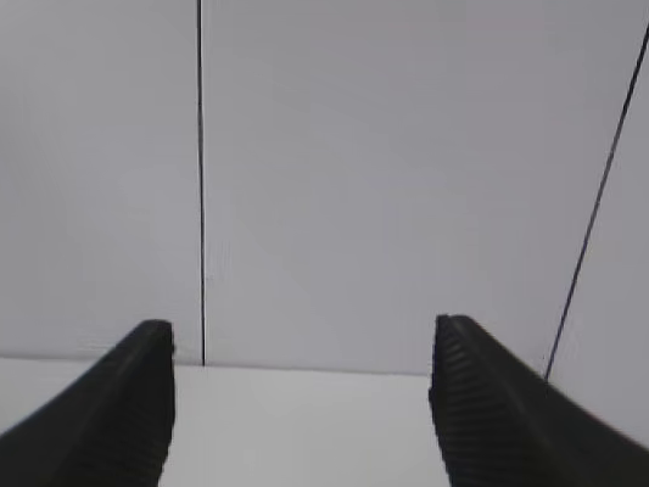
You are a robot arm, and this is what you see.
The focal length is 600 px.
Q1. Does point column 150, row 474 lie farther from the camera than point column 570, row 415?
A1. yep

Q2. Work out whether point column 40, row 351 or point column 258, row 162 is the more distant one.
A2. point column 40, row 351

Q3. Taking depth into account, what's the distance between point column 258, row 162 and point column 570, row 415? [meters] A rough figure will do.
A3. 0.52 meters

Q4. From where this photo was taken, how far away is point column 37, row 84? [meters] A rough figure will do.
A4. 0.55 meters

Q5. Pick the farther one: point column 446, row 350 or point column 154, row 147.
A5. point column 154, row 147

